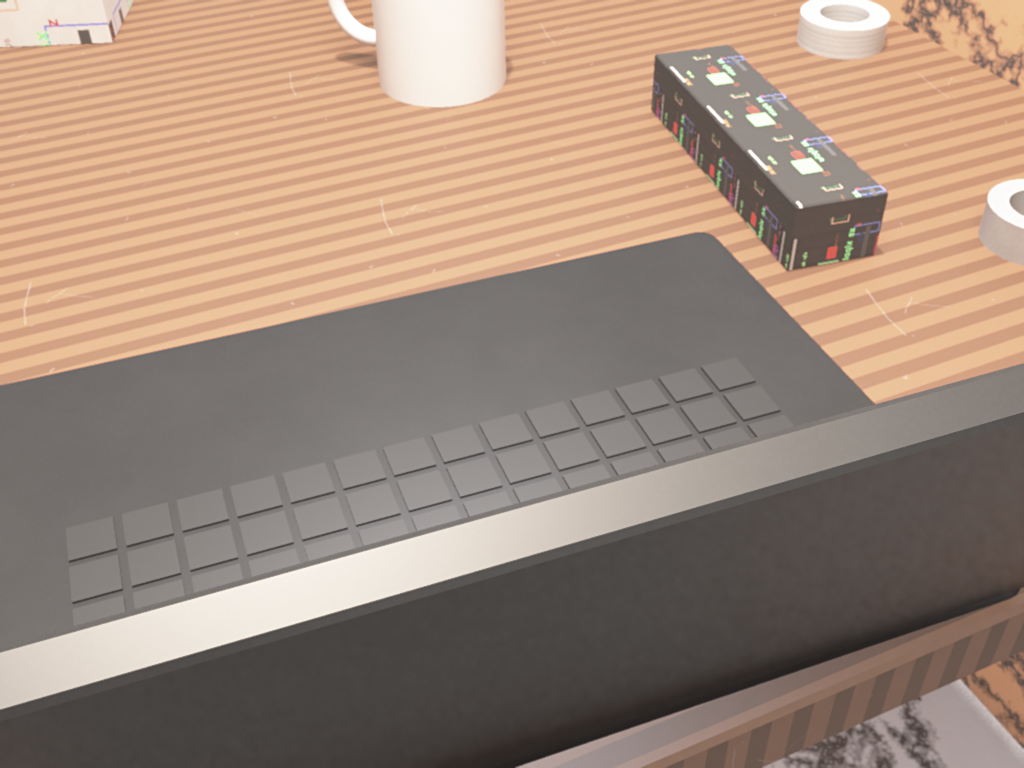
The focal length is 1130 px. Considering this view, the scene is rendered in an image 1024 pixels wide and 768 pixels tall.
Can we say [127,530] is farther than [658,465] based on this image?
Yes

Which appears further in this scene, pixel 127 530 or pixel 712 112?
pixel 712 112

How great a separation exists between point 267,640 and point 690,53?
0.57 meters

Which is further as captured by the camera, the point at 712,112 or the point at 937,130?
the point at 937,130

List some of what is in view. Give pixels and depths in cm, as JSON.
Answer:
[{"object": "box", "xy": [768, 158], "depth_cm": 54.2}]

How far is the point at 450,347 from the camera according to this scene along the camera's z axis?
46.9 centimetres

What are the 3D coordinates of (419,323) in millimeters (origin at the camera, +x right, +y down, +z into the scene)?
(-40, -26, 483)

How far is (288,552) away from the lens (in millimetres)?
382

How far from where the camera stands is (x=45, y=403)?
446 millimetres

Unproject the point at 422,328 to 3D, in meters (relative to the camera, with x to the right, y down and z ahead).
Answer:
(-0.038, -0.024, 0.480)

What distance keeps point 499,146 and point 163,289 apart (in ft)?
0.68

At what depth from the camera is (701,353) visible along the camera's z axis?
1.521 ft

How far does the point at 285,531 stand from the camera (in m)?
0.39

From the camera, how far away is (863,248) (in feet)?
1.75

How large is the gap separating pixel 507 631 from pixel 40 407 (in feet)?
1.10

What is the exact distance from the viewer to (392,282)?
1.732 ft

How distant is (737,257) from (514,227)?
0.364 ft

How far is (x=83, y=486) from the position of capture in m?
0.41
